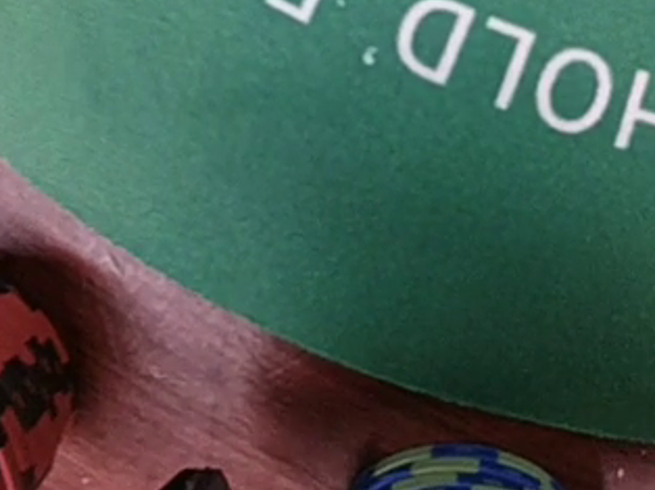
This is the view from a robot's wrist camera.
1. Does the surface at column 430, row 265 fall at a range of less than 2 inches from the camera? Answer yes or no.
No
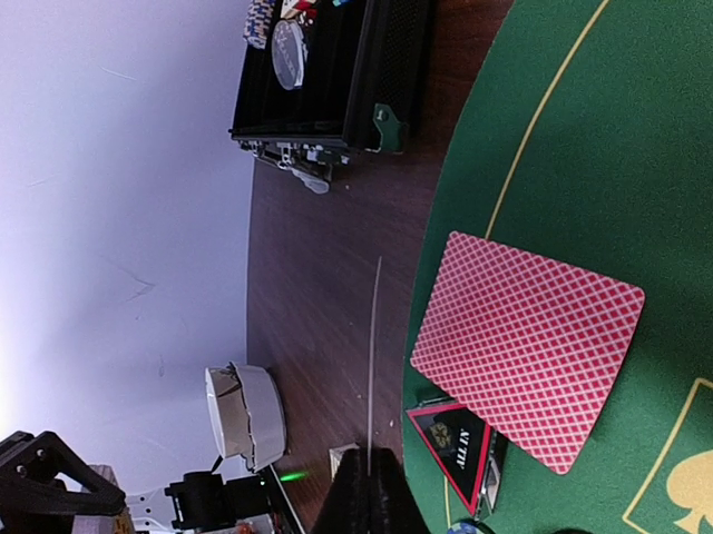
2. Does the surface at column 477, row 304 fall at a range of less than 10 inches from the camera? Answer yes or no.
Yes
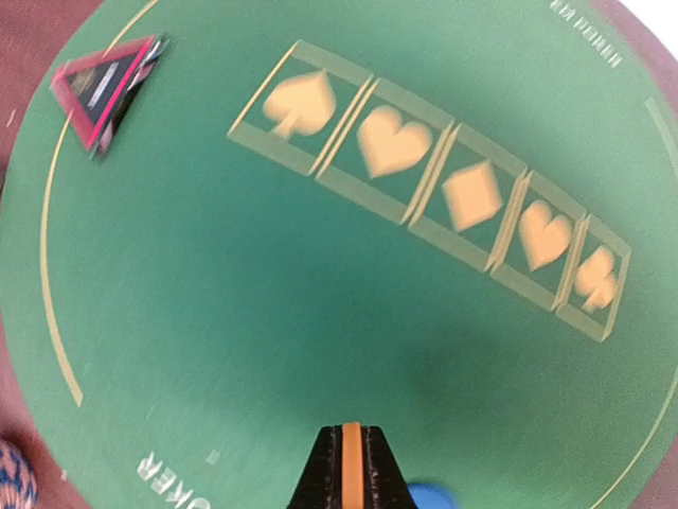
3. Does the surface at column 288, row 260 fall at a range of less than 8.1 inches from the camera? Answer yes or no.
Yes
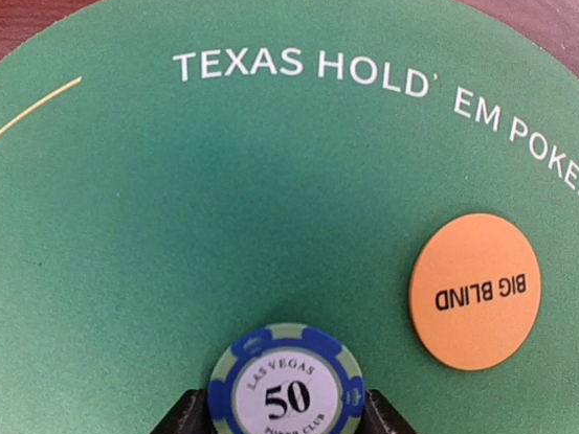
4. Does the surface at column 133, row 324 fall at a range of less than 5.9 inches from the camera? Answer yes or no.
Yes
